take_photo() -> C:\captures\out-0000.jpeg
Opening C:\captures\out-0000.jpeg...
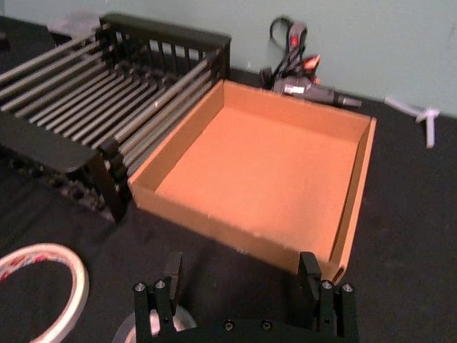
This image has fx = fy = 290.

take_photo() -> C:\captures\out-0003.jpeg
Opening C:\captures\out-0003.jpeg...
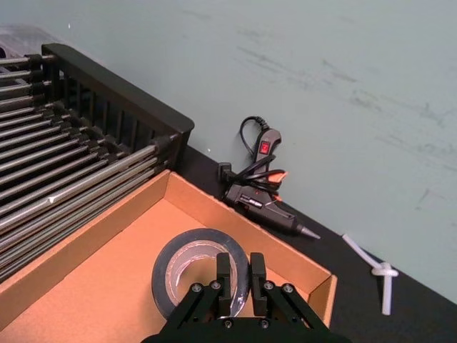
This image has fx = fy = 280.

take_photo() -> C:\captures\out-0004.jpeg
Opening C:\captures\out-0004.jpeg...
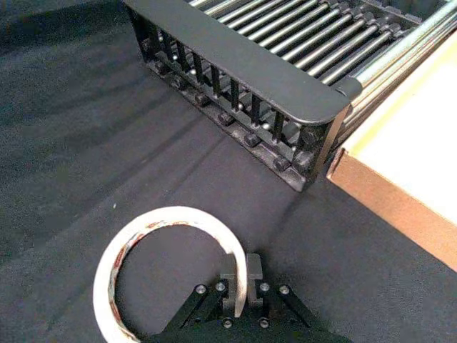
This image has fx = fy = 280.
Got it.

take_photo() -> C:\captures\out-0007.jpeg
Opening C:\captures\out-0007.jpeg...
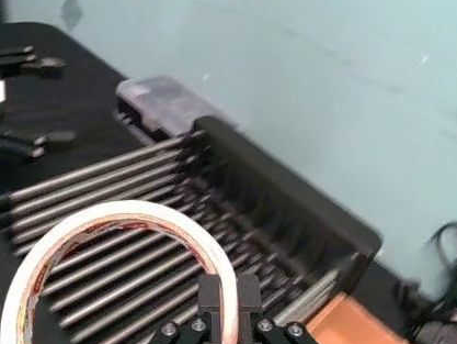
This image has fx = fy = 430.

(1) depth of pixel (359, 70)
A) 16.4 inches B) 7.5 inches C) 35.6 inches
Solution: A
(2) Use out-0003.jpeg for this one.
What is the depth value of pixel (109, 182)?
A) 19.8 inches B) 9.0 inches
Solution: B
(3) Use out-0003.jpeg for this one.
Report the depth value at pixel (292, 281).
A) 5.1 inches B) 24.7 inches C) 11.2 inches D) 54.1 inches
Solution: C
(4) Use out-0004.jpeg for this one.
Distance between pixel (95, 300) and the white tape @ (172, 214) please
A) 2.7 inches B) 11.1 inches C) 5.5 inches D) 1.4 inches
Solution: A
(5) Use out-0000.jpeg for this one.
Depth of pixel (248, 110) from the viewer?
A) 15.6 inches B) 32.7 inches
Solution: A
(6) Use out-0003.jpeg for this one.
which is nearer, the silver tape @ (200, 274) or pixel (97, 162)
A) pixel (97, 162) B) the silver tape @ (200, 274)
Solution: B
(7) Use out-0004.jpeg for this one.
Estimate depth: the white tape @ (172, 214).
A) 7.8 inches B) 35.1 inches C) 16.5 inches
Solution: A
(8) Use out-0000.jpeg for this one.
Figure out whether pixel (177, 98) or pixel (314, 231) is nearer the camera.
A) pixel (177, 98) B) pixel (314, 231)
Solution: B
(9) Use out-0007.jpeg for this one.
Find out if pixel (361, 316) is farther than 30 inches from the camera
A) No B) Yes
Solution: A
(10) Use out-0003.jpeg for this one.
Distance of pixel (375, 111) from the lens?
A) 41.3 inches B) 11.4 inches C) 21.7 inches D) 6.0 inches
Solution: B
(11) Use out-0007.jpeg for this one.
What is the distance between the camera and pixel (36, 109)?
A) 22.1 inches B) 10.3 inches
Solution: A
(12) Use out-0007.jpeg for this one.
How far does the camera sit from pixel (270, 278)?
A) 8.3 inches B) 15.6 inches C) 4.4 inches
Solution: B
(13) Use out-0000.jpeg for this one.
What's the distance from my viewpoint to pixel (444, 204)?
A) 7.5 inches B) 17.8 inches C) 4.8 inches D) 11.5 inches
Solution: D
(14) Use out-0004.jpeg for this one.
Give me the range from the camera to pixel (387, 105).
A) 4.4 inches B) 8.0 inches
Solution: B
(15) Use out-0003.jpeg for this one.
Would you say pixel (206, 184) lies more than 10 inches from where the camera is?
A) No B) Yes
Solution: B
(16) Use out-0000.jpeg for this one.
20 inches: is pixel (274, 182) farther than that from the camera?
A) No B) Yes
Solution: A
